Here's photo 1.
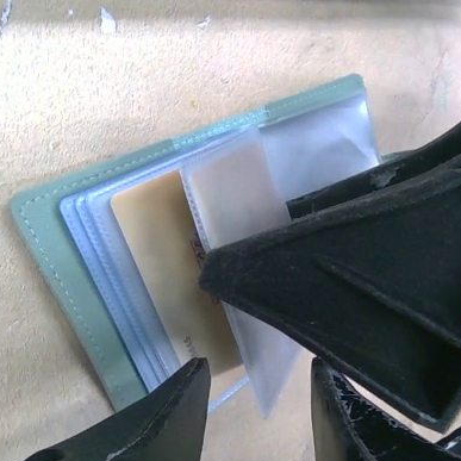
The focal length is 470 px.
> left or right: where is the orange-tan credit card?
left
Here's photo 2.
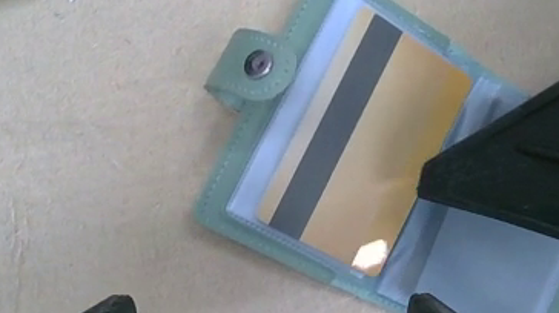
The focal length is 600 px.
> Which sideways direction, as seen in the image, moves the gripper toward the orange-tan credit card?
right
